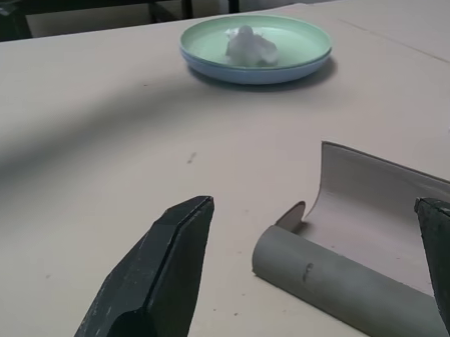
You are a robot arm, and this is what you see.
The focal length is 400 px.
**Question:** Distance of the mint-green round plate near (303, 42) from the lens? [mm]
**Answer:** 530 millimeters.

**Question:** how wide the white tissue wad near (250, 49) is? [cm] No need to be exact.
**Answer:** 6 centimeters.

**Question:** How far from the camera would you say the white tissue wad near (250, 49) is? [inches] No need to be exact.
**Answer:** 17 inches.

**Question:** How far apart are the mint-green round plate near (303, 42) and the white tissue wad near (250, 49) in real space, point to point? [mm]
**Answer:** 115 millimeters.

